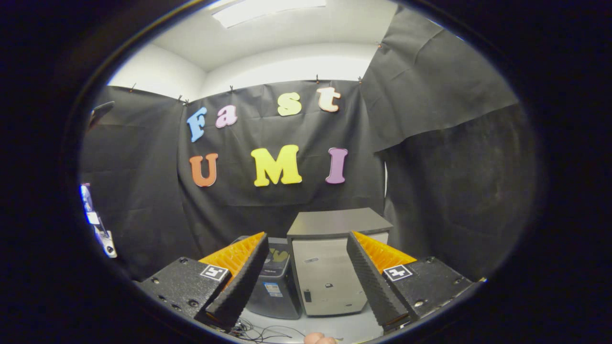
**Question:** How long would a straight line from the light-grey washing machine located at <330, 272> to point <350, 98> be? Use a full sentence.
**Answer:** The direct distance between the light-grey washing machine located at <330, 272> and point <350, 98> works out to 55.2 inches.

**Question:** Between the light-grey washing machine located at <330, 272> and point <234, 209>, which is nearer the lens? Use a full sentence.
**Answer:** Of the light-grey washing machine located at <330, 272> and point <234, 209>, the one nearer the lens is the light-grey washing machine located at <330, 272>.

**Question:** Work out how far point <367, 179> is from the camera's viewpoint. Use a full sentence.
**Answer:** Relative to the camera, point <367, 179> sits at a depth of 42.1 inches.

**Question:** Where along the depth axis is point <281, 94>, counting from the camera? Use a full sentence.
**Answer:** In this image, the depth of point <281, 94> is roughly 45.5 inches.

**Question:** How much distance separates the camera from point <367, 204>? Use a full sentence.
**Answer:** Relative to the camera, point <367, 204> sits at a depth of 42.0 inches.

**Question:** Estimate how far from the lens point <198, 225> is. Use a full sentence.
**Answer:** From the look of it, point <198, 225> is 43.1 inches from the camera.

**Question:** distance from point <198, 225> to point <234, 209>? Use a full sentence.
**Answer:** The segment joining point <198, 225> and point <234, 209> has a length of 19.6 inches.

